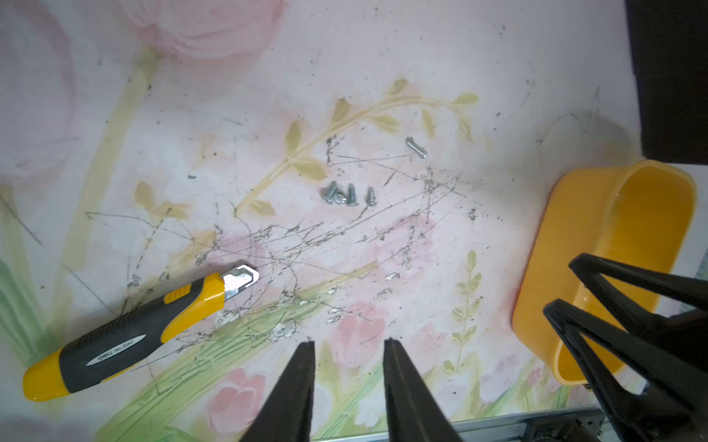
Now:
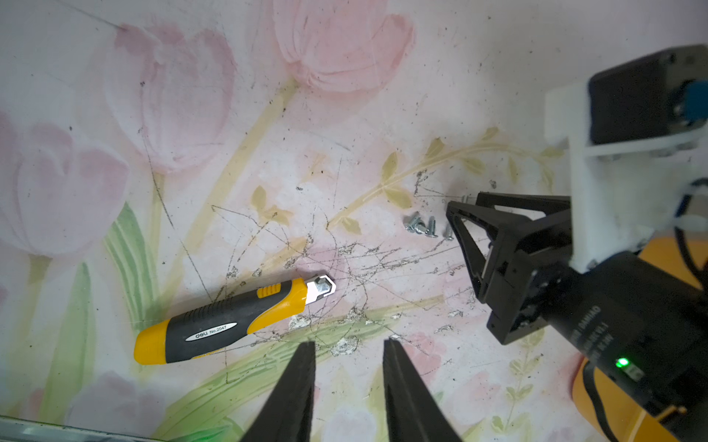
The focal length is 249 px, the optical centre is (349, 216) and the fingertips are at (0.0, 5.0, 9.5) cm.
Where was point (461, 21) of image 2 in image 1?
out of view
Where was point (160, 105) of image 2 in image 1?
out of view
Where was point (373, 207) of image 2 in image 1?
[284, 184]
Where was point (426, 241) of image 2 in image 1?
[349, 210]
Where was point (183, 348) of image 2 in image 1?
[86, 374]
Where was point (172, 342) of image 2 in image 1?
[69, 371]
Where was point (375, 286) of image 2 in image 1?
[303, 266]
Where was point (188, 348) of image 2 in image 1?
[92, 372]
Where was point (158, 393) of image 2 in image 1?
[80, 422]
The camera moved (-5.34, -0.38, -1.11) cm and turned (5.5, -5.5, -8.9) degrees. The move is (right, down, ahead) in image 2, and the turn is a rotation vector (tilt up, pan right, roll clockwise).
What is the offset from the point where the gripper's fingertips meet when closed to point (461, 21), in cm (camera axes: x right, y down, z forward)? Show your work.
Same point in image 1: out of view, so can't triangulate
Depth: about 21.3 cm
Right of the camera: about 9.6 cm
Down from the camera: about -15.6 cm
From the fingertips = (right, down, depth) - fingertips = (9.6, -15.6, 21.3) - (0.0, 5.0, 9.5) = (9.6, -20.6, 11.8) cm
Between the fingers? no
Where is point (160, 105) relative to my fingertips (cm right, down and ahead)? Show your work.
Same point in image 1: out of view, so can't triangulate
Depth: about 18.2 cm
Right of the camera: about -13.9 cm
Down from the camera: about -7.6 cm
From the fingertips = (right, down, depth) - fingertips = (-13.9, -7.6, 18.2) - (0.0, 5.0, 9.5) = (-13.9, -12.6, 8.7) cm
Between the fingers? no
